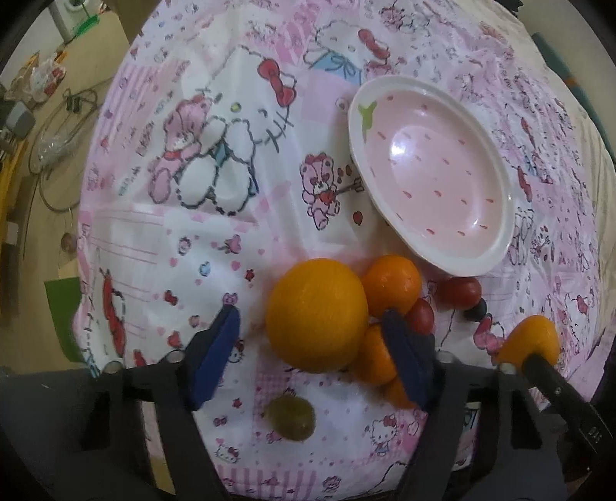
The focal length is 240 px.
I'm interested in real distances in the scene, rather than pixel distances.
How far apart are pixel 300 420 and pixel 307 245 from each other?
0.107 meters

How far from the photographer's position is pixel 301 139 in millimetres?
153

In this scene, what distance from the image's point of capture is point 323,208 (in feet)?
0.506

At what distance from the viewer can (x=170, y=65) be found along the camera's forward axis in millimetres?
147

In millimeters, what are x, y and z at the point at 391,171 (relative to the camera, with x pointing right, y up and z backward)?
(69, 65, -181)

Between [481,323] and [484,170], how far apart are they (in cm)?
16.4

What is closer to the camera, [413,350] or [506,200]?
[413,350]

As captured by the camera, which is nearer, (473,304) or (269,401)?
(269,401)

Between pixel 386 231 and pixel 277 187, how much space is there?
0.084m

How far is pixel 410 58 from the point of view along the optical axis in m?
0.197

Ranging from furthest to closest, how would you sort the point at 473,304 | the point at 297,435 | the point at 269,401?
the point at 473,304, the point at 269,401, the point at 297,435

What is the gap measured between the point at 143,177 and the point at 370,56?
0.247 m

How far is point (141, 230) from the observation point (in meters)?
0.121

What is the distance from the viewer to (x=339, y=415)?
13.8 centimetres

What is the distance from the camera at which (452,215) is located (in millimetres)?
190

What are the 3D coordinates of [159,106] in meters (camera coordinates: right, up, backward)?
(-0.121, 0.116, -0.139)

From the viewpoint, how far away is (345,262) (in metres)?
0.156

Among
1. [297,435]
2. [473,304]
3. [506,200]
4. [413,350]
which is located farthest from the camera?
[506,200]

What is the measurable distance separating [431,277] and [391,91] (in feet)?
0.569

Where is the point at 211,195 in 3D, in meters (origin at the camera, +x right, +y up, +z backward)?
(-0.056, 0.032, -0.127)

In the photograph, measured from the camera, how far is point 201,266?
12.5 centimetres

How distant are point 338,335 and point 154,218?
123 millimetres

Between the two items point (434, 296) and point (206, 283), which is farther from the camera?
point (434, 296)
